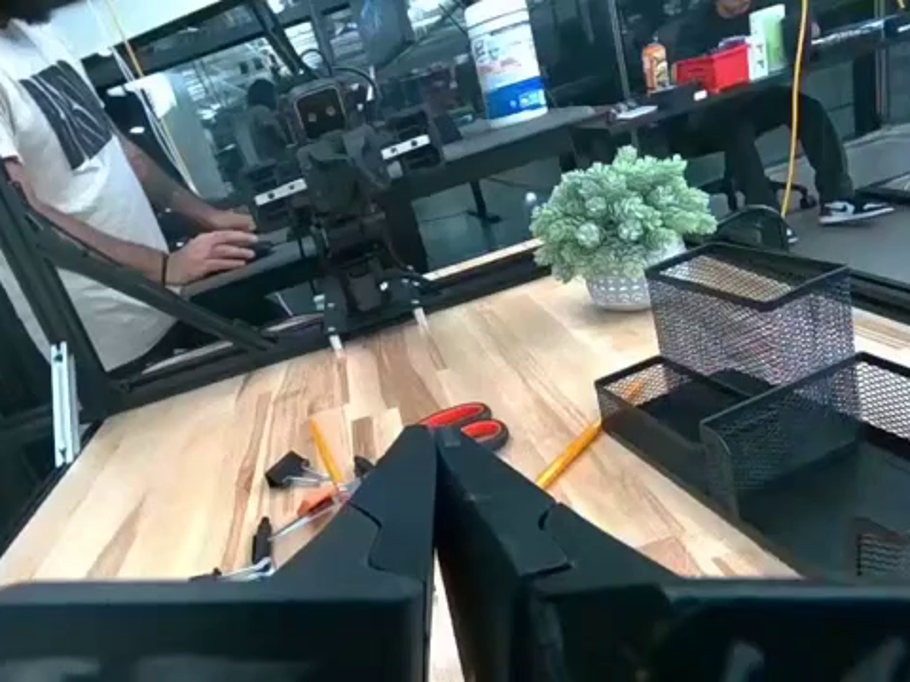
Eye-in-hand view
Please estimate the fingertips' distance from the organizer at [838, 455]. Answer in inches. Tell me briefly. Roughly 12.6 inches.
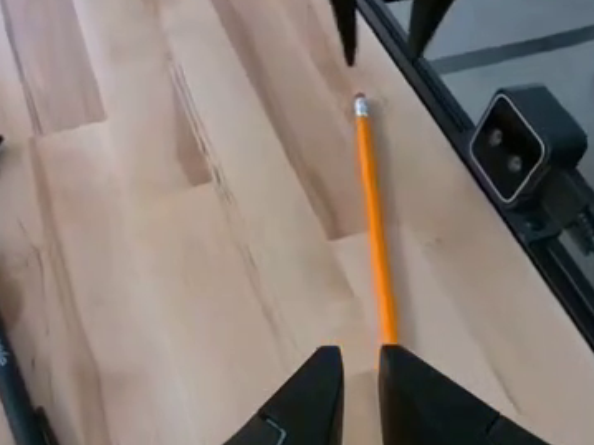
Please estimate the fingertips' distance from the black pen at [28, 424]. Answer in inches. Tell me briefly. Roughly 6.6 inches.
